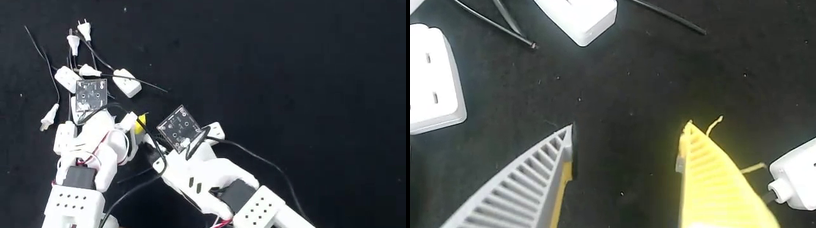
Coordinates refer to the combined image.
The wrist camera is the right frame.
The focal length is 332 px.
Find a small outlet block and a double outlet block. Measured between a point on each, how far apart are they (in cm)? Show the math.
Small outlet block: at (814, 166), depth: about 17.6 cm
Double outlet block: at (422, 79), depth: about 15.9 cm
Difference across the image: about 20.2 cm
Depth difference = 17.6 - 15.9 = 1.7 cm
Total distance = sqrt(difference across the image^2 + depth difference^2) = sqrt(20.2^2 + 1.7^2) = 20.3 cm
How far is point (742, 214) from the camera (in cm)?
8.3
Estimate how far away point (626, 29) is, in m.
0.205
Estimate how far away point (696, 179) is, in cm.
9.7
